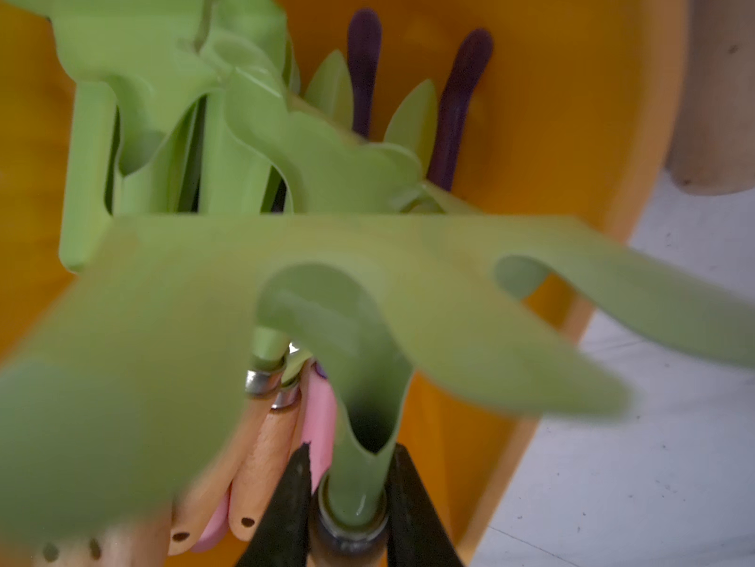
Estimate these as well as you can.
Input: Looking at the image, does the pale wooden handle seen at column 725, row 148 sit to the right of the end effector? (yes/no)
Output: Yes.
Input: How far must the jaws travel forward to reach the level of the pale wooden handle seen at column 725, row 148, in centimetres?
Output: Around 4 cm.
